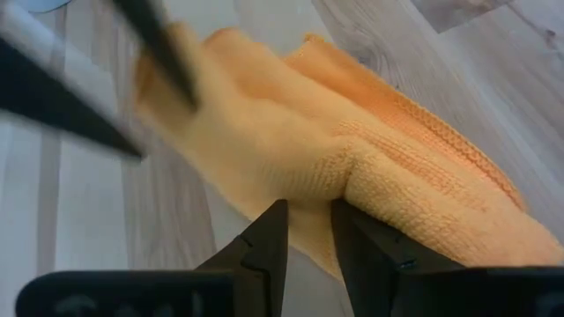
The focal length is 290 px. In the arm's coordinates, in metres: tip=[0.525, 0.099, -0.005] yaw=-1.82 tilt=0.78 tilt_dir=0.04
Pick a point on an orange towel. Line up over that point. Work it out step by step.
Orange towel: at (353, 176)
Spot straight below the gripper: (310, 208)
Offset right in the picture: about 0.017 m
Offset up in the picture: about 0.004 m
Picture right, in the arm's axes = (cos(yaw), sin(yaw)) = (cos(-1.82), sin(-1.82)) = (-0.247, -0.969)
Picture up, in the arm's axes = (-sin(yaw), cos(yaw)) = (0.969, -0.247)
Move = offset right * picture right + offset up * picture up = 0.017 * (-0.247, -0.969) + 0.004 * (0.969, -0.247) = (0.000, -0.017) m
Target = tip + move = (0.525, 0.099) + (0.000, -0.017) = (0.525, 0.082) m
Length of the move = sqrt(0.000^2 + (-0.017)^2) = 0.017 m
Already lined up (within 0.02 m)? 0.017 < 0.02, so yes
